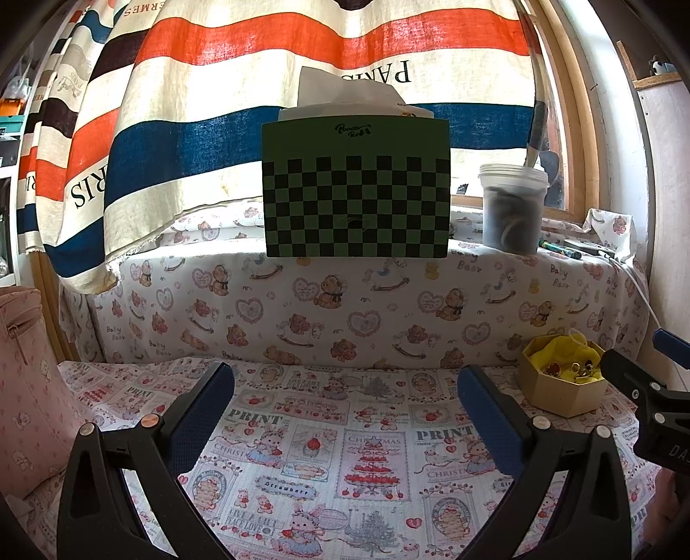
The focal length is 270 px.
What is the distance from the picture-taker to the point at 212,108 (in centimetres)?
22.1

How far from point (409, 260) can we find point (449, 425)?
169 mm

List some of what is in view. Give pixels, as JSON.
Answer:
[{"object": "pink bag", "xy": [25, 388]}]

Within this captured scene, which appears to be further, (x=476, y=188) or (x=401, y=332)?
(x=476, y=188)

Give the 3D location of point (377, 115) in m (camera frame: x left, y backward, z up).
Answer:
(-0.030, -0.197, 0.152)

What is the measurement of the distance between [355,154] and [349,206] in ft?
0.156

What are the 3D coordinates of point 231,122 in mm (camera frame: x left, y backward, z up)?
(123, -232, 182)

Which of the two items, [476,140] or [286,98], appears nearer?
[286,98]

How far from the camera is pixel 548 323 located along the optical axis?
268 mm

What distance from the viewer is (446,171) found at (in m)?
0.210

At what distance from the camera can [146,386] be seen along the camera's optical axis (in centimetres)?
25.7

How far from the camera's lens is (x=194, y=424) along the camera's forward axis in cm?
6.9

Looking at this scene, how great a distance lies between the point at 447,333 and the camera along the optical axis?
28.4 cm

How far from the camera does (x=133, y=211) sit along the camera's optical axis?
17.0 centimetres

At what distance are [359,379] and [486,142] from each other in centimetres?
33.7

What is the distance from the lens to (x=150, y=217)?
0.617ft

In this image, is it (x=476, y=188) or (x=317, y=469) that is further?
(x=476, y=188)

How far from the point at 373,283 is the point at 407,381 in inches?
4.64
